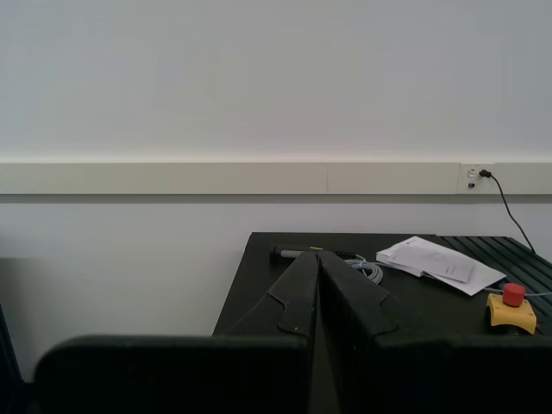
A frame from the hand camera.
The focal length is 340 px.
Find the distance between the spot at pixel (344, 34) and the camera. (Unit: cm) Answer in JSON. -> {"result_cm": 100.2}
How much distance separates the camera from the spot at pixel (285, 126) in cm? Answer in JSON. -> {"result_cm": 107.9}
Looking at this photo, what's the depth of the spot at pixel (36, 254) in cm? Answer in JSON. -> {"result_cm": 123.0}
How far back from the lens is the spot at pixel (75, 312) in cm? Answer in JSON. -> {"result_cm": 130.2}
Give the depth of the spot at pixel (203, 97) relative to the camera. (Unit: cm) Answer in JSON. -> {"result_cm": 105.8}
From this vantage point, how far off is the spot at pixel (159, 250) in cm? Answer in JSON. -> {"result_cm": 121.7}
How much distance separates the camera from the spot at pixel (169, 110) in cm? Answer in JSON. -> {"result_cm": 107.2}
